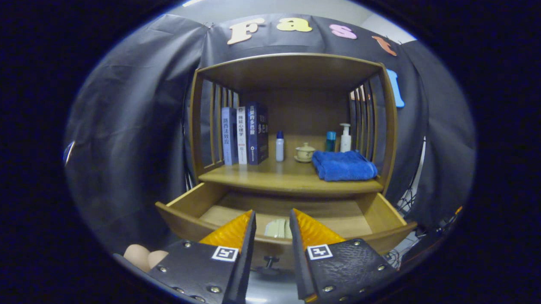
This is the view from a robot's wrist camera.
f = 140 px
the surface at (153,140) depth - 20.3 in
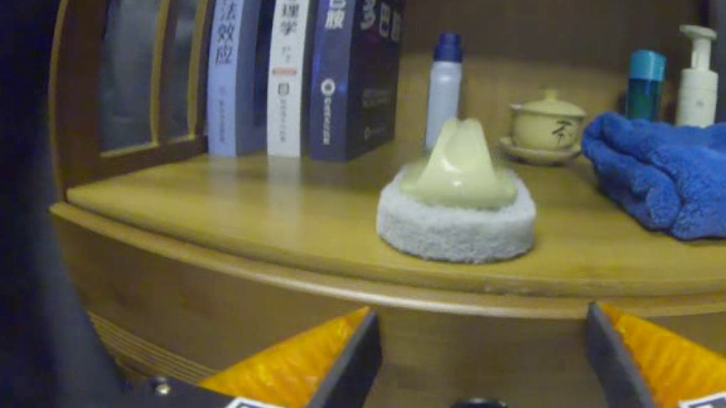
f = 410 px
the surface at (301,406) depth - 3.7 in
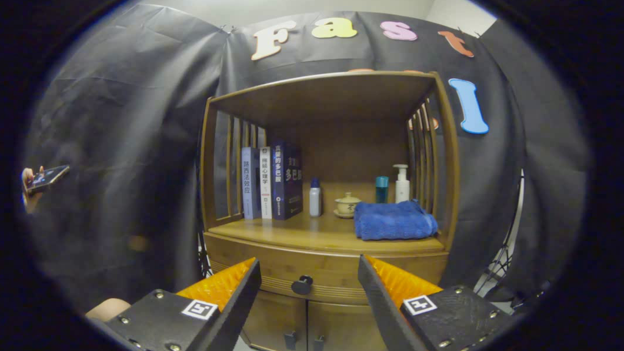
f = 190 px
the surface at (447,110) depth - 10.9 in
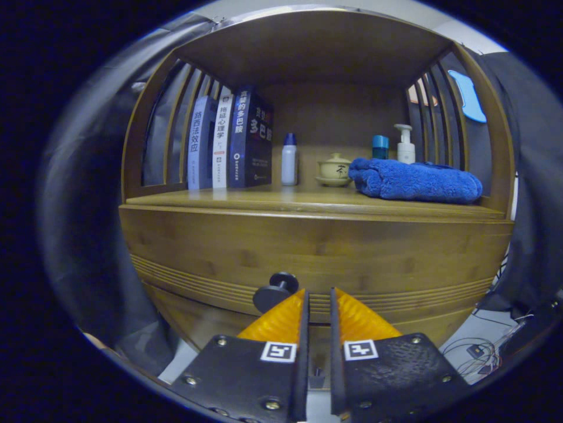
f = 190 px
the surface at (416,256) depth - 5.4 in
